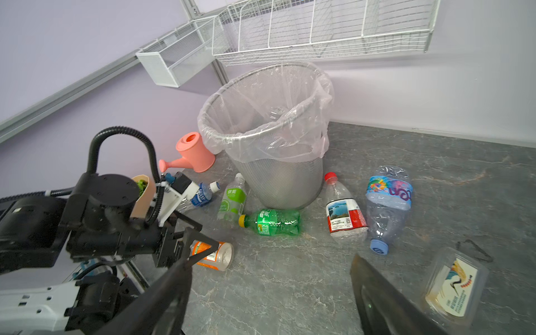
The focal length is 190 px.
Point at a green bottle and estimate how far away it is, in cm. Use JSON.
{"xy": [270, 222], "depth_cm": 44.9}
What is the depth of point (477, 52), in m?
0.409
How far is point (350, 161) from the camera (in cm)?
56.7
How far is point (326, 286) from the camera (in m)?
0.384
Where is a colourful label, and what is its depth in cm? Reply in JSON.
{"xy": [382, 184], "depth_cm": 43.7}
